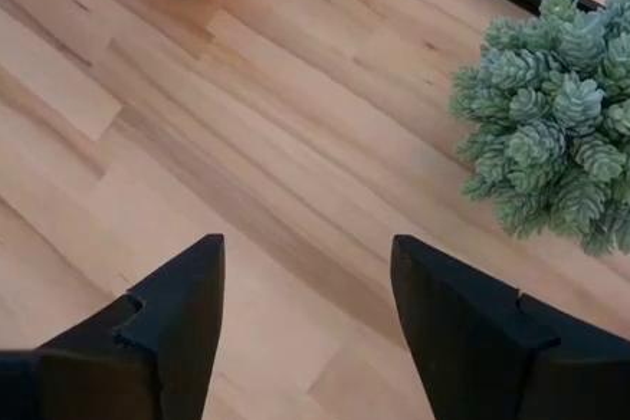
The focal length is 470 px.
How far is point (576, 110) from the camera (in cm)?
21.4
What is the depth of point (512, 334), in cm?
6.4
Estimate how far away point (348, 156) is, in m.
0.372
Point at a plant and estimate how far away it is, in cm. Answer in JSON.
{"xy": [594, 97], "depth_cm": 21.0}
